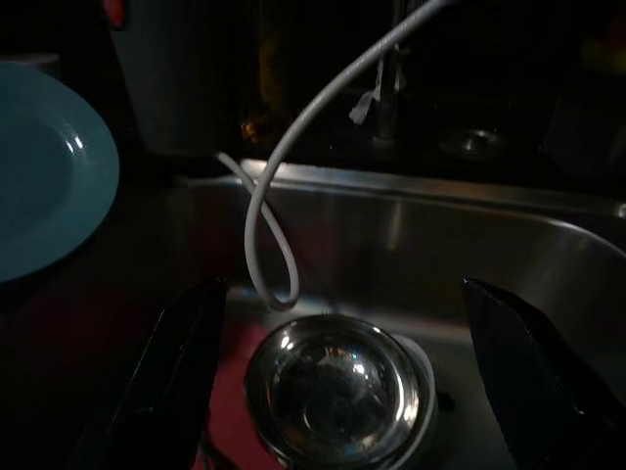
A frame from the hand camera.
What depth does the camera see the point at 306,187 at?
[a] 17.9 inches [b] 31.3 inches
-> [a]
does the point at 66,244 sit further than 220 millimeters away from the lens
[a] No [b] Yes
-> [b]
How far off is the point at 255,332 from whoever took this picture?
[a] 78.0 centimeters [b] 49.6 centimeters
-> [b]
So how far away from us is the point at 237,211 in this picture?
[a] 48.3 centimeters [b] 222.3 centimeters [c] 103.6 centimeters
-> [a]
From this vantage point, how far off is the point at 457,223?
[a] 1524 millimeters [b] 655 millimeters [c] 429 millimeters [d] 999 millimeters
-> [c]
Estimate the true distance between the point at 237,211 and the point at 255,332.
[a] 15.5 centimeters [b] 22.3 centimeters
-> [a]
